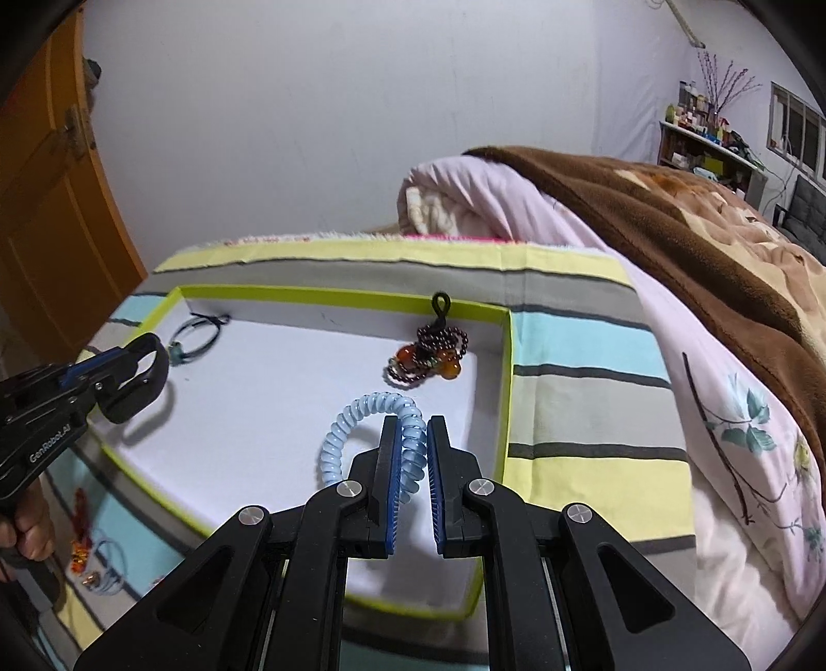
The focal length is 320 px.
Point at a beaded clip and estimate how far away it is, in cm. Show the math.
Position in the image: (437, 350)
Edge pixels: (416, 334), (459, 363)
Size in the image = √((459 - 416)² + (363 - 334)²) = 52 px
True size ≈ 2.9 cm
Depth = focal length × true size / size in the image = 320 × 2.9 / 52 = 17.8 cm
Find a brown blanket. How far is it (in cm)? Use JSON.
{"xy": [661, 218], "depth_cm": 33.4}
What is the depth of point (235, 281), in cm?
28.1
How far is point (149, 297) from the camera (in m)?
0.293
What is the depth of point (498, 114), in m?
1.011
